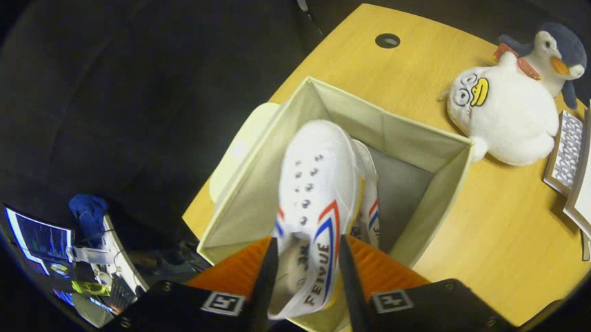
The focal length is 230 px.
Please report the distance between the lens and the point at <268, 186>. Use inches. Round it. About 11 inches.
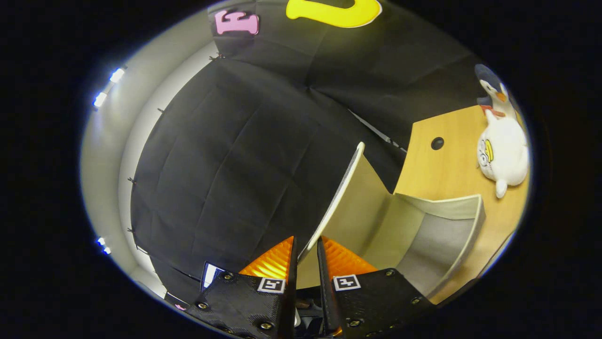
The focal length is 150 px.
Please report the distance between the lens and the point at <392, 230>. Use inches. Round it. About 9 inches.
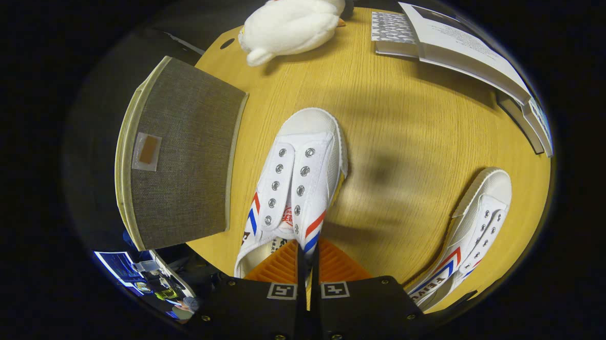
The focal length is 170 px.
Please report the distance between the lens and the grey fabric storage box at <180, 156>. Use inches. Round it. About 6 inches.
